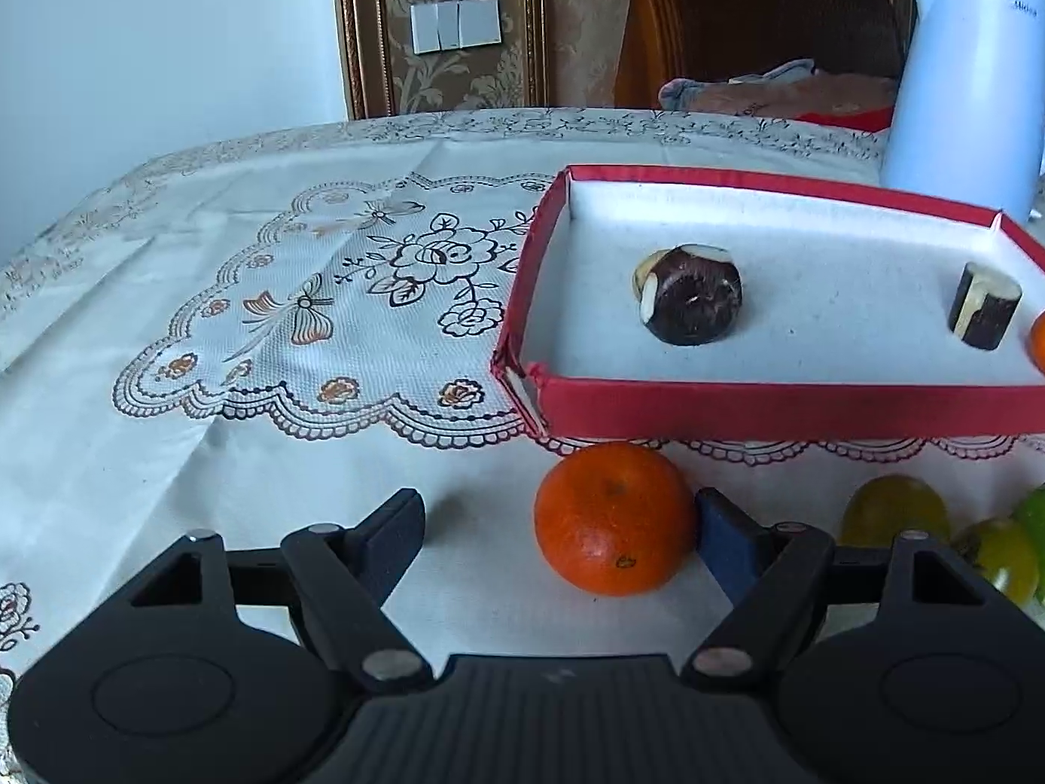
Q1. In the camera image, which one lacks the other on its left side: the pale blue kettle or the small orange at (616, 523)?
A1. The small orange

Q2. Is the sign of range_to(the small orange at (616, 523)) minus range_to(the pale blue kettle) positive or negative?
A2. Negative

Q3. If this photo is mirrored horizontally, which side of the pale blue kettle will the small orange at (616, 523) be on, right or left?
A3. Right

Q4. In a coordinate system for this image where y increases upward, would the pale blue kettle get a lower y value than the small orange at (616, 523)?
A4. No

